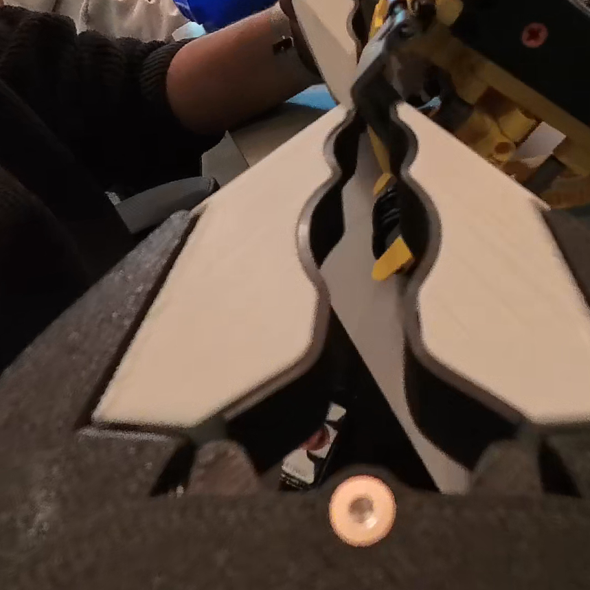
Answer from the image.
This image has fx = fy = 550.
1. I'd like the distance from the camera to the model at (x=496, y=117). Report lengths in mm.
Roughly 152 millimeters.
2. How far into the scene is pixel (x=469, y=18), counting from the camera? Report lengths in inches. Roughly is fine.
Roughly 5 inches.
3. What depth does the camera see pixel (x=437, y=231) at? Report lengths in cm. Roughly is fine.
Roughly 9 centimeters.
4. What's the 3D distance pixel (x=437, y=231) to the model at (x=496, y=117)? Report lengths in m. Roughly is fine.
Roughly 0.08 meters.
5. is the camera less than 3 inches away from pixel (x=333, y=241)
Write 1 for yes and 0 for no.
0
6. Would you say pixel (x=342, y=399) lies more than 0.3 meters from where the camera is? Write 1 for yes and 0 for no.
0
